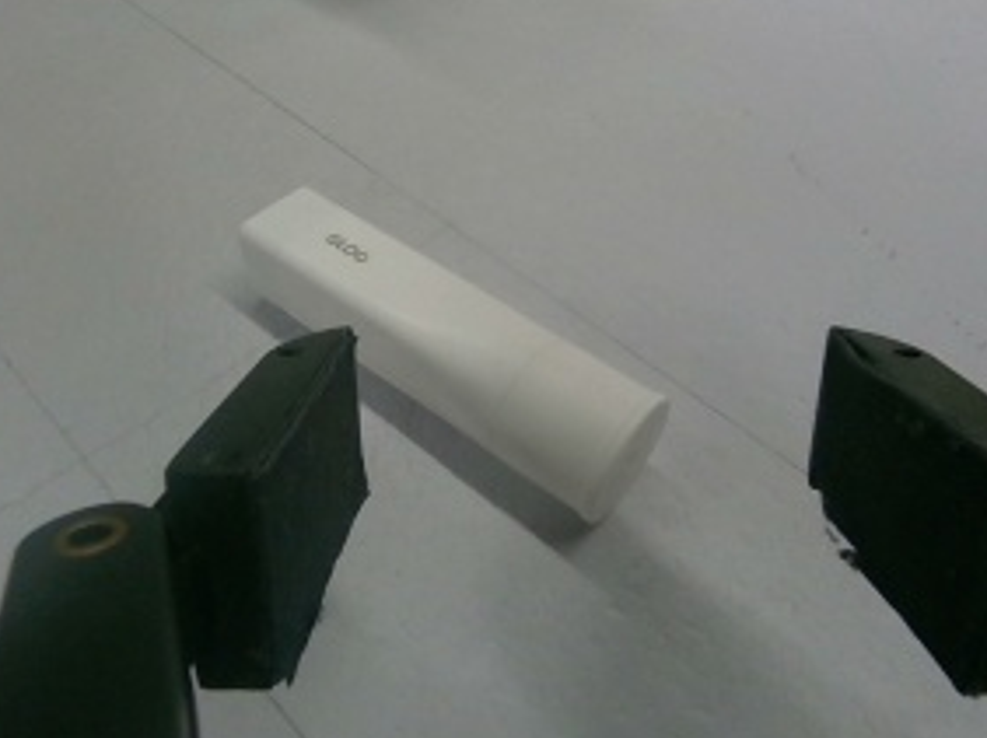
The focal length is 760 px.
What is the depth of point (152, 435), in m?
0.143
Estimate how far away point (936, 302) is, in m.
0.178
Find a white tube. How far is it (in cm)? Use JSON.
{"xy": [565, 417], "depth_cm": 12.4}
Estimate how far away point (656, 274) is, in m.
0.178
